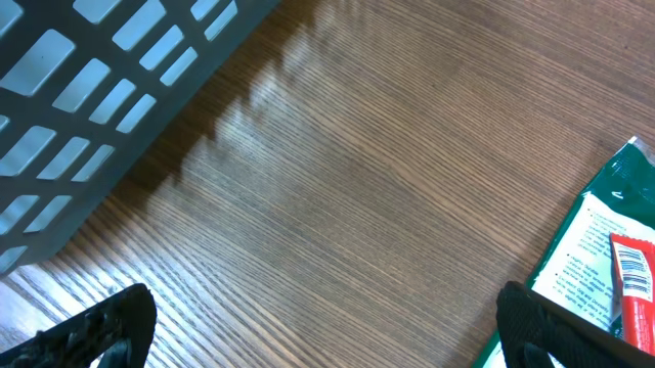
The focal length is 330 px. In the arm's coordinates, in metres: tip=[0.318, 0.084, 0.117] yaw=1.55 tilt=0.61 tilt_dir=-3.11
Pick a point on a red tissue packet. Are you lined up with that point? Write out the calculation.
Red tissue packet: pixel (632, 250)
Spot straight below the gripper: (334, 265)
Gap right in the image ≈ 0.183 m
Gap up in the image ≈ 0.012 m
Image right, in the arm's axes = (cos(yaw), sin(yaw)) = (cos(1.55), sin(1.55)) = (0.021, 1.000)
Image up, in the arm's axes = (-sin(yaw), cos(yaw)) = (-1.000, 0.021)
Move = gap right × image right + gap up × image up = 0.183 × (0.021, 1.000) + 0.012 × (-1.000, 0.021) = (-0.008, 0.183) m
New position = tip + move = (0.318, 0.084) + (-0.008, 0.183) = (0.310, 0.267) m
Length of the move = √((-0.008)² + 0.183²) = 0.183 m
Lined up (within 0.02 m)? 0.183 ≥ 0.02, so no
